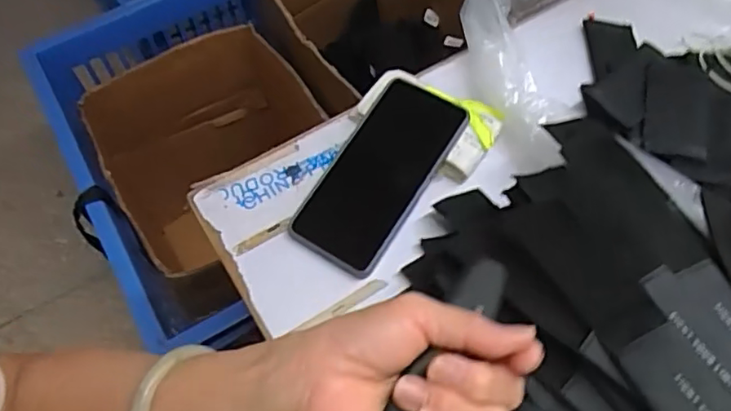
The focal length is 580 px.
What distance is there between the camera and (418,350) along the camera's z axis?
0.278m

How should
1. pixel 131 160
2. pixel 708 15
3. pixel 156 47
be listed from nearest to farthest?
1. pixel 708 15
2. pixel 156 47
3. pixel 131 160

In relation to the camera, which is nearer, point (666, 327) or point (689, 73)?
point (666, 327)

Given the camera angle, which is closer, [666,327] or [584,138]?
[666,327]

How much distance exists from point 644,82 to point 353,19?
878 millimetres

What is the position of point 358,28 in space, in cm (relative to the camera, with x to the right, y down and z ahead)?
(-1.5, -39.3, 128.6)

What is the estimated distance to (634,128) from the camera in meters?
0.488

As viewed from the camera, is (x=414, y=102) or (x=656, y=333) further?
(x=414, y=102)

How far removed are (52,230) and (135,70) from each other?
53.6cm

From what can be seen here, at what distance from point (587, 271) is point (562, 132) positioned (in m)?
0.139

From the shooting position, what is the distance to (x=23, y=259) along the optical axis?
1302 mm

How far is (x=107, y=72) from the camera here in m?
1.001

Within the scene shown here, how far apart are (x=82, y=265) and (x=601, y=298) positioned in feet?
3.949

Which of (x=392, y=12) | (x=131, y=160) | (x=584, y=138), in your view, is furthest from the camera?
(x=392, y=12)

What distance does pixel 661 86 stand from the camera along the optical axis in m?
0.502

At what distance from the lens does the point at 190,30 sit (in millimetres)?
1079

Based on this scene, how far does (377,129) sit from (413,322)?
25.2cm

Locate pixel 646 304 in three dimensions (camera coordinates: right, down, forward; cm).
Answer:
(16.1, 5.7, 33.2)

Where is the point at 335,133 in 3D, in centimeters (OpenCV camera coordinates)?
(-2.6, -6.3, 50.9)

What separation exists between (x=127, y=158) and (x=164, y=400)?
0.914 metres

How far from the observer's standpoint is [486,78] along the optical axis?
523 millimetres

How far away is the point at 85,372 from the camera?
33.7 cm

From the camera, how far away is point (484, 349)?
0.893 feet
